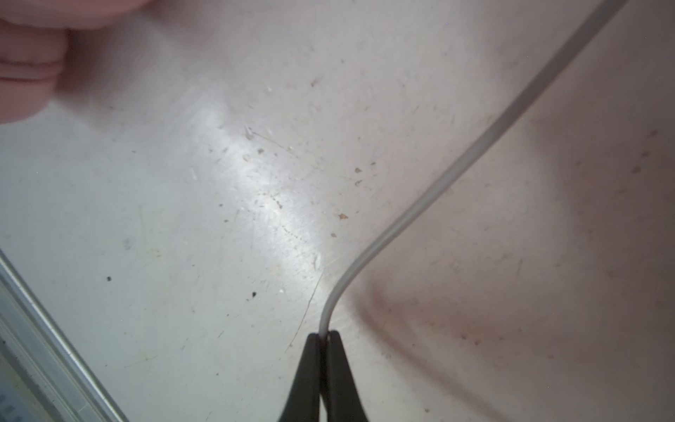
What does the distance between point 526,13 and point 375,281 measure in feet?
0.353

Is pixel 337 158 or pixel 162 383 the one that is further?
pixel 162 383

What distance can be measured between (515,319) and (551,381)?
0.032 meters

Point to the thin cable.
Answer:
(432, 193)

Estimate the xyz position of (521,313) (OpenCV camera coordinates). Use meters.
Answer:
(0.084, 0.041, 0.100)

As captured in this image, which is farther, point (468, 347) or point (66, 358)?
point (66, 358)

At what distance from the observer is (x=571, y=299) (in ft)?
0.312

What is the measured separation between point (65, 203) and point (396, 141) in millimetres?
192

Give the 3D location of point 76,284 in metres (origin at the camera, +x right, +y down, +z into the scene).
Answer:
(-0.163, 0.046, 0.156)

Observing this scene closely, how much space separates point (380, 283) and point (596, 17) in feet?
0.374

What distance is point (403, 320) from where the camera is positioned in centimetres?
11.2

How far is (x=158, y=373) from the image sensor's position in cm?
15.8

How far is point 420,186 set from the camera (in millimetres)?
98

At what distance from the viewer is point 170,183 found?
123mm

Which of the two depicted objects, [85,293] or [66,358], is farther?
[66,358]

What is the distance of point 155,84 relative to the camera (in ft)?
0.368

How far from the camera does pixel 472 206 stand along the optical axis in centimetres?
9.5

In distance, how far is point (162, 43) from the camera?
10.7 centimetres
